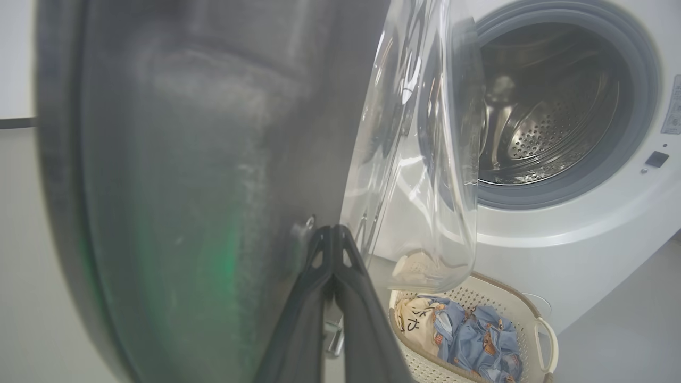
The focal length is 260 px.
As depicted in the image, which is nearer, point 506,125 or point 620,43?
point 620,43

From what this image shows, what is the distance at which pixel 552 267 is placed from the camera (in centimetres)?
51.5

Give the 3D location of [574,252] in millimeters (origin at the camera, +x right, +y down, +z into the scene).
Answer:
(439, 90, 483)

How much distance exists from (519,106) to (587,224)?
0.252m

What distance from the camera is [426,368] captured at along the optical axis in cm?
46.3

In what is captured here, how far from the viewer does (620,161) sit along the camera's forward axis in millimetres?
397

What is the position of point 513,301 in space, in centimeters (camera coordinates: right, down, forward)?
(37.2, 20.9, 56.1)

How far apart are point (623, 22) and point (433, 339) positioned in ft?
1.890

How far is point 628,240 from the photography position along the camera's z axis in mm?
436

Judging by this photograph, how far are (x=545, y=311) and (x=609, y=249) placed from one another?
20.3 centimetres

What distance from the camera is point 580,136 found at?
1.346ft

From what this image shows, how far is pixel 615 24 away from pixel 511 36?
0.397 feet

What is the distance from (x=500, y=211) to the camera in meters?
0.517

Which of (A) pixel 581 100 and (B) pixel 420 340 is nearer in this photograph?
(A) pixel 581 100

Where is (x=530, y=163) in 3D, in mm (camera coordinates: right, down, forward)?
(344, -77, 473)

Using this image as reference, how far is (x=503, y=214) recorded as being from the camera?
51.7 cm

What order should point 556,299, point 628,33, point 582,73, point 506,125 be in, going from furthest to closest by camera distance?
point 556,299, point 506,125, point 582,73, point 628,33

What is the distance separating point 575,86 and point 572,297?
42.5 cm

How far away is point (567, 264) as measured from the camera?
1.638ft

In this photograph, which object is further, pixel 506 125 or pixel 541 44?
pixel 506 125

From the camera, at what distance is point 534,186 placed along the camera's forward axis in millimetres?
477

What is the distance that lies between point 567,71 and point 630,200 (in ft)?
0.818

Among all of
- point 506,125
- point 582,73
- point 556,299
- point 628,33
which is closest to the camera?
point 628,33
